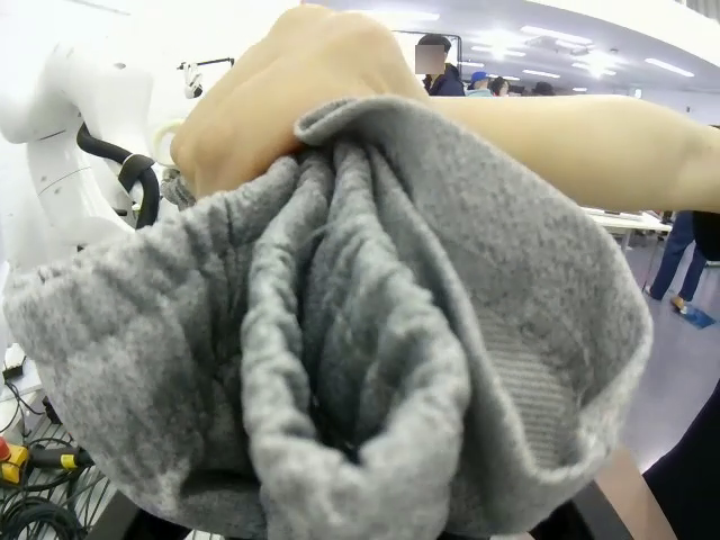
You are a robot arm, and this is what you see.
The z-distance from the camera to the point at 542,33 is 4.10 m.
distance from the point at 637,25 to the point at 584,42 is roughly 1.33 m
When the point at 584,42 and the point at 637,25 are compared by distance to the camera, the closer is the point at 637,25.
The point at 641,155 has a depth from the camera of 0.22 m.
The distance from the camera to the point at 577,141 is 0.23 m.
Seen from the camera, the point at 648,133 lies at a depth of 0.22 m.
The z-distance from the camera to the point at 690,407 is 1.60 m.
